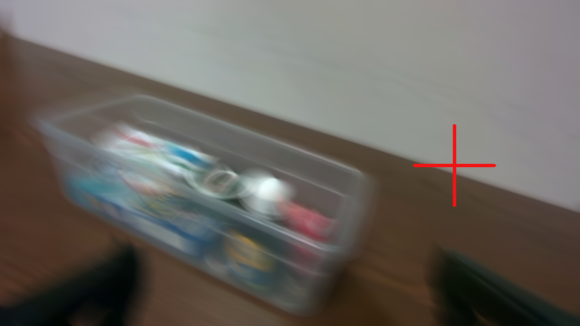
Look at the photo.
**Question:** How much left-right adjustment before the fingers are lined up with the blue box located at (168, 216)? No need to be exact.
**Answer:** Left 111 millimetres

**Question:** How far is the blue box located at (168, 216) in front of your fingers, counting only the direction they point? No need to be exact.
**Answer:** 153 millimetres

